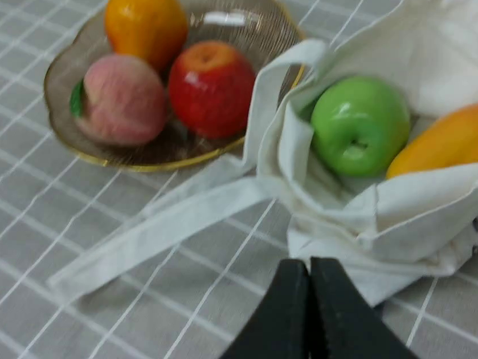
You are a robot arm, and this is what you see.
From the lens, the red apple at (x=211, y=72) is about 43.5 centimetres away.
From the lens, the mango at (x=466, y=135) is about 37.1 centimetres away.
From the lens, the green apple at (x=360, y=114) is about 39.3 centimetres away.
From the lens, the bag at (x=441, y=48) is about 45.3 centimetres away.
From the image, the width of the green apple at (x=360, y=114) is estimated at 7.5 centimetres.
